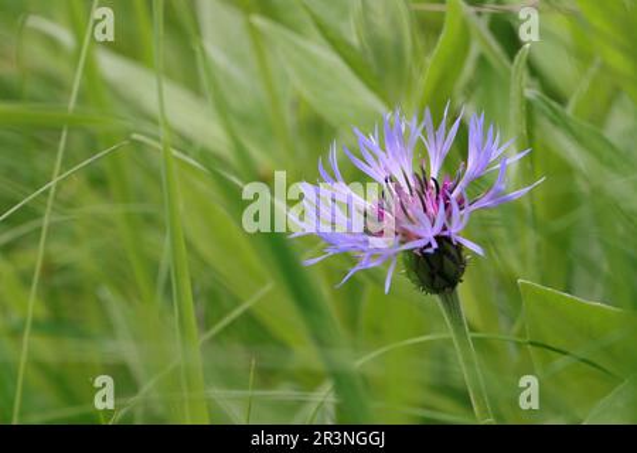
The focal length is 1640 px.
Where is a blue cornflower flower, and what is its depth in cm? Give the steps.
Pixel: (408, 198)
Endpoints: (295, 235), (530, 150)
Span in pixels = √((530 - 295)² + (235 - 150)²) = 250 px
Physical span ≈ 5.7 cm
Distance from the camera = focal length · physical span / span in pixels = 1640 · 5.7 / 250 = 37.4 cm
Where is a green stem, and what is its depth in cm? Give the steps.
Pixel: (466, 354)
Endpoints: (448, 293), (487, 422)
Span in pixels = √((487 - 448)² + (422 - 293)²) = 135 px
Physical span ≈ 3.0 cm
Distance from the camera = focal length · physical span / span in pixels = 1640 · 3.0 / 135 = 36.4 cm
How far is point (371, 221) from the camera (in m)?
0.373
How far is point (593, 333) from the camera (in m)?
0.414
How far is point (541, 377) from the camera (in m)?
0.435
